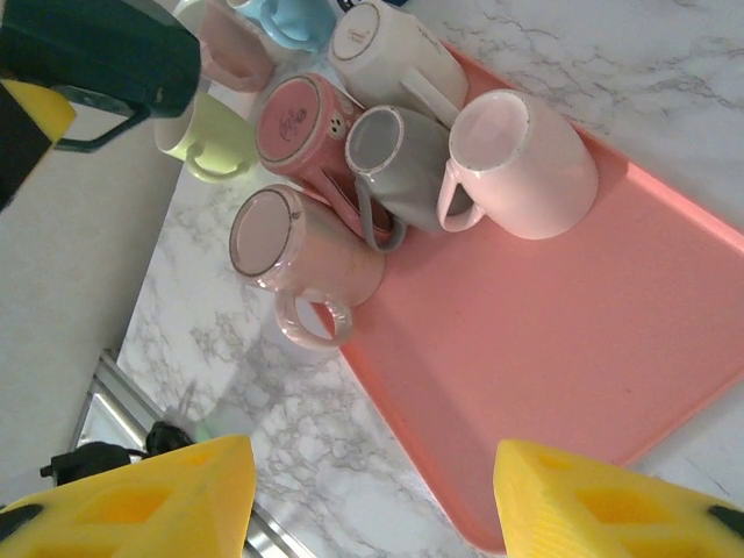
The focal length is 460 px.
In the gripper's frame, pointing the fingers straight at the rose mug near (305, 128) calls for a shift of 6 cm to the left and 3 cm up.
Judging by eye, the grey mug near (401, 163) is 31 cm from the camera.
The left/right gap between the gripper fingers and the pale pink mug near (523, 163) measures 8 cm to the right.
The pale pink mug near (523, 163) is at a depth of 26 cm.
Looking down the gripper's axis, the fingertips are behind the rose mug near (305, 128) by 30 cm.
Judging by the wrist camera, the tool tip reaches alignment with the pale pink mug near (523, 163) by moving up.
